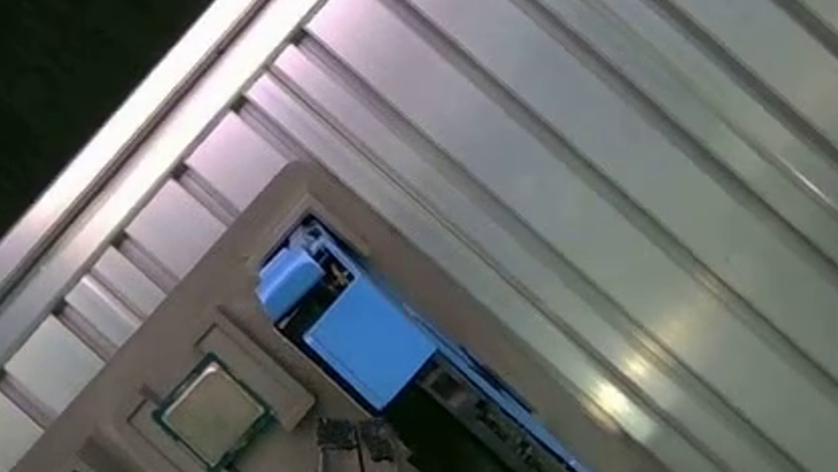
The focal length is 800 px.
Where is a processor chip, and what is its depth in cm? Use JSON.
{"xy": [214, 414], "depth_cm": 32.6}
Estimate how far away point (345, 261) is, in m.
0.203
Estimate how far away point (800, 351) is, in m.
0.350
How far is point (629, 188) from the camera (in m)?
0.352
